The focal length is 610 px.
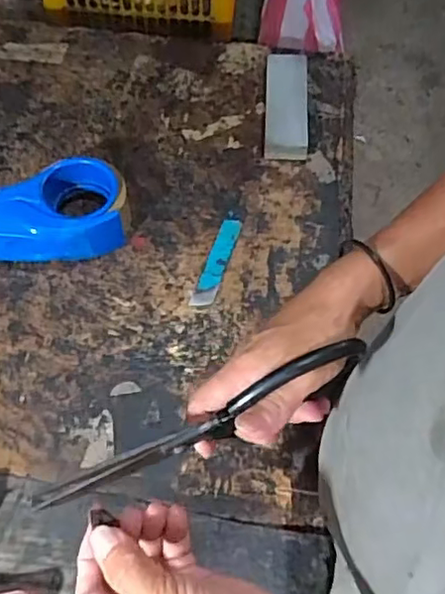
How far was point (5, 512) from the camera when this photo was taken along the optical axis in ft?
1.800

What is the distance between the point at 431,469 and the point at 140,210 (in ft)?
1.536

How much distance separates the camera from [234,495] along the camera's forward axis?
0.557m

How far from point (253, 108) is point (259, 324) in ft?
0.968

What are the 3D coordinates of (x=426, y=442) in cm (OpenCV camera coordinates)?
(10.5, 7.5, 31.4)

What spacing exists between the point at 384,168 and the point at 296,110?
3.538 ft

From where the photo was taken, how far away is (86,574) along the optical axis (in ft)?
1.204

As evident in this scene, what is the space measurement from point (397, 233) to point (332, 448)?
0.158 meters

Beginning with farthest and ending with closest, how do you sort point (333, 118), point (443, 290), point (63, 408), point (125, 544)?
point (333, 118) → point (63, 408) → point (125, 544) → point (443, 290)

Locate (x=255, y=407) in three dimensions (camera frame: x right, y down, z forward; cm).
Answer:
(2.0, 6.5, 36.7)

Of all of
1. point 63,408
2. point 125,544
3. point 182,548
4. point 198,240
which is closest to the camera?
point 125,544

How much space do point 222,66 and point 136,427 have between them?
0.476 m

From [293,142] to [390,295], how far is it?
0.349m

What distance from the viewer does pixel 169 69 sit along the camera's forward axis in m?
0.782

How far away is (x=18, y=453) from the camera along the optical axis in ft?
1.877

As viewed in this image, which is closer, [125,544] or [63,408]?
[125,544]

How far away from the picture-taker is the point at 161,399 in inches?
23.48

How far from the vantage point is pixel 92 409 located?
591 mm

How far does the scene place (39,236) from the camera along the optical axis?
61.6 cm

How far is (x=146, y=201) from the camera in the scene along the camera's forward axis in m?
0.698

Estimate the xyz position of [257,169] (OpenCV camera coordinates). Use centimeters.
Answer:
(4.1, -15.1, 71.6)

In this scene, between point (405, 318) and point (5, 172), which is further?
point (5, 172)

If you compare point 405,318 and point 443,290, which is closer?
point 443,290
